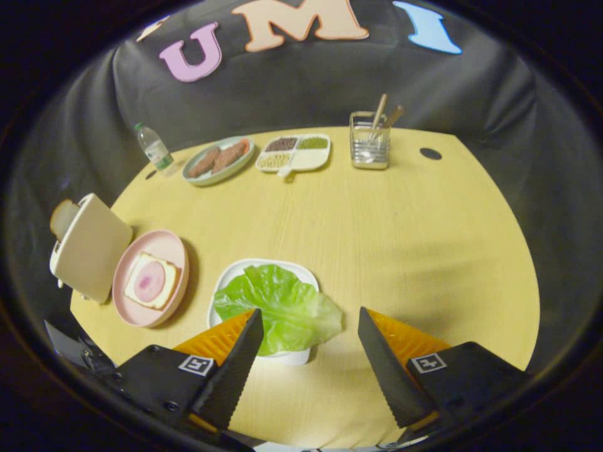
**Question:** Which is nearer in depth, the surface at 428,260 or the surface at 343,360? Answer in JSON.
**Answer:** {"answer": "surface at 343,360"}

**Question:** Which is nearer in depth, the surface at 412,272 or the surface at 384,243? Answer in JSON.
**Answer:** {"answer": "surface at 412,272"}

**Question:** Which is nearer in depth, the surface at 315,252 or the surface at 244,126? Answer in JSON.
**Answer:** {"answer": "surface at 315,252"}

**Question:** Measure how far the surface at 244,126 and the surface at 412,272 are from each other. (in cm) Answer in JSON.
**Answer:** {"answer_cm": 75.5}

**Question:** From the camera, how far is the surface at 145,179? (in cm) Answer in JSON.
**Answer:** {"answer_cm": 57.5}

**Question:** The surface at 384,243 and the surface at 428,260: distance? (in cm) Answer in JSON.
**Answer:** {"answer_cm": 6.9}

